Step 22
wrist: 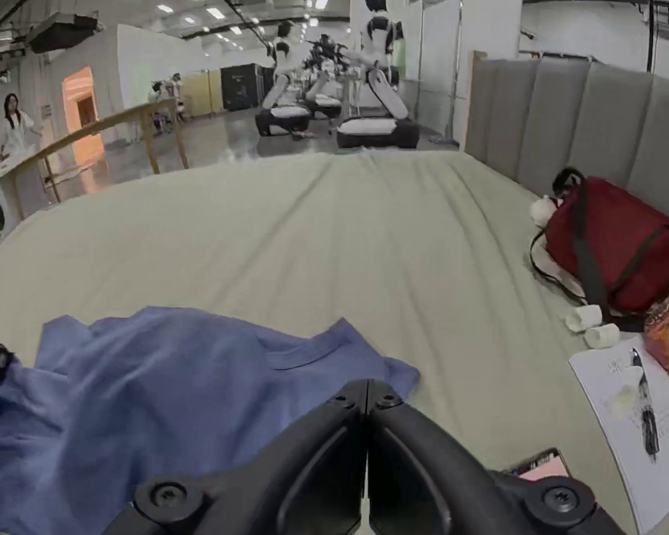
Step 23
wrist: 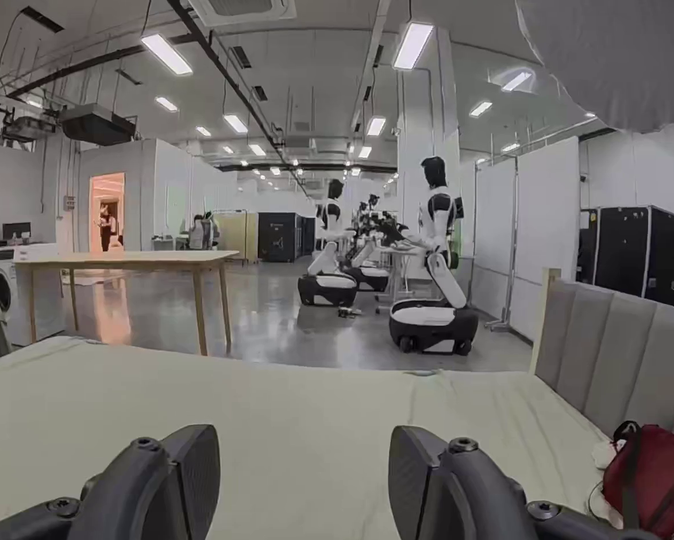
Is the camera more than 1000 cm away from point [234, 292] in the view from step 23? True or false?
false

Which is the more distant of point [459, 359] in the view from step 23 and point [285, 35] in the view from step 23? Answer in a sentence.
Given point [459, 359] in the view from step 23 and point [285, 35] in the view from step 23, the farther one from the lens is point [285, 35] in the view from step 23.

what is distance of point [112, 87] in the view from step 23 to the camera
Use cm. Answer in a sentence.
Point [112, 87] in the view from step 23 sits 601 cm from the camera.

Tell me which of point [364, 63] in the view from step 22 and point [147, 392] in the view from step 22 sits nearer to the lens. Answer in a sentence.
Checking point [364, 63] in the view from step 22 against point [147, 392] in the view from step 22, the one with less depth is point [147, 392] in the view from step 22.

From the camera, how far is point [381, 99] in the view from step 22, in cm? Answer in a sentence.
Measured from the camera, point [381, 99] in the view from step 22 is 205 cm away.

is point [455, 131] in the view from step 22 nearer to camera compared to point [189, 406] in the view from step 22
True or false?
false

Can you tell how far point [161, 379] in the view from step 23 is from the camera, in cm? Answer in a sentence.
Measured from the camera, point [161, 379] in the view from step 23 is 86 cm away.

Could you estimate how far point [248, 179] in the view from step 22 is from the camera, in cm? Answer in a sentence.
Seen from the camera, point [248, 179] in the view from step 22 lies at a depth of 69 cm.

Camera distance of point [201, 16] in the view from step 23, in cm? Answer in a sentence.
In camera coordinates, point [201, 16] in the view from step 23 has a depth of 259 cm.

